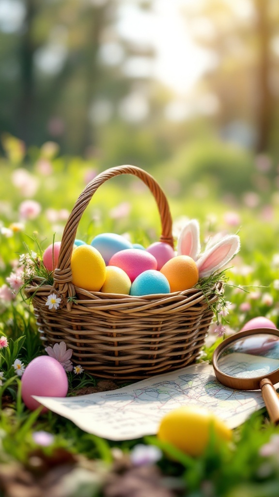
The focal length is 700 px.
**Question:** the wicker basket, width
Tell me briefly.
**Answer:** It's about 0.183 meters across.

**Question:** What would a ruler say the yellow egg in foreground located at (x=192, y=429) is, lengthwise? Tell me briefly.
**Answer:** My estimate is 0.060 meters.

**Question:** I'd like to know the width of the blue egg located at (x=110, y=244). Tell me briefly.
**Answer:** About 0.047 meters, judging by the image.

